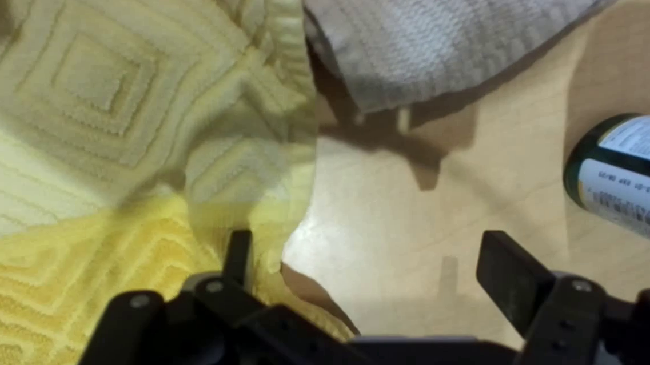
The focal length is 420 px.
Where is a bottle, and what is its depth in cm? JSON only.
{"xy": [614, 171], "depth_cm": 17.5}
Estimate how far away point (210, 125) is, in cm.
15.9
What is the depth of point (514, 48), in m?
0.16
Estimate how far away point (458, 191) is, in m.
0.20
